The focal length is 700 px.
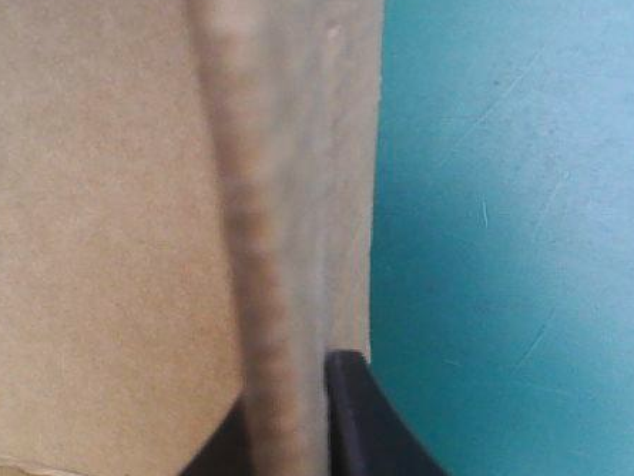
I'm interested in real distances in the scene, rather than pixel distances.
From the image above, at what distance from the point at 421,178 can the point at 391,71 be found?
0.052 meters

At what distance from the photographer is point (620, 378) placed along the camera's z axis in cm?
28.0

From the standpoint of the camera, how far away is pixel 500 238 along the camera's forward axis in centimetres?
30.0

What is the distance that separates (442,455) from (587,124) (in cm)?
15.0

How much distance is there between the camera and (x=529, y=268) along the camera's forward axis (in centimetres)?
29.5

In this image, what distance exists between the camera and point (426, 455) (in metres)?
0.086

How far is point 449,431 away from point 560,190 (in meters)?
0.110

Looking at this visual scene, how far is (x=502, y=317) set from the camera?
297 mm

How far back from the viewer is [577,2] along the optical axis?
11.69 inches

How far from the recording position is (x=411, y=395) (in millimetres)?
307

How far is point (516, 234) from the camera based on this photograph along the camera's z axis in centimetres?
29.7

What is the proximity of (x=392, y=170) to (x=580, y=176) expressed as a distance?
0.257ft

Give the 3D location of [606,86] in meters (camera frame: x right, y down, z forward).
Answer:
(0.118, -0.062, 0.291)

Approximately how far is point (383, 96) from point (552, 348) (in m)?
0.131

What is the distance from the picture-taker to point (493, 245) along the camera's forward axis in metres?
0.300

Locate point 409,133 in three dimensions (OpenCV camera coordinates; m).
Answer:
(0.042, -0.047, 0.316)

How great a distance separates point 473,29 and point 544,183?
7.5 cm

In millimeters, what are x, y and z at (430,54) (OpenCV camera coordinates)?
(51, -82, 316)
